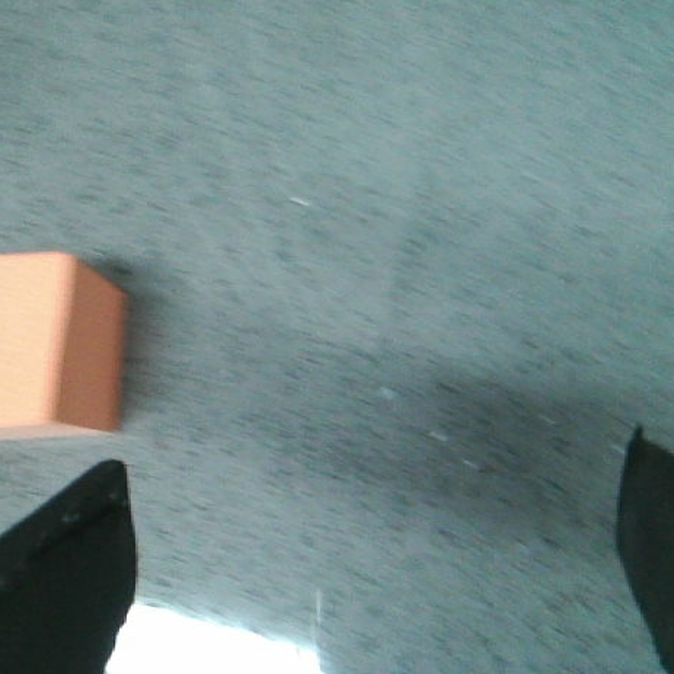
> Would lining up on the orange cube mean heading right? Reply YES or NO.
NO
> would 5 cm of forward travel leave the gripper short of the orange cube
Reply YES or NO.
YES
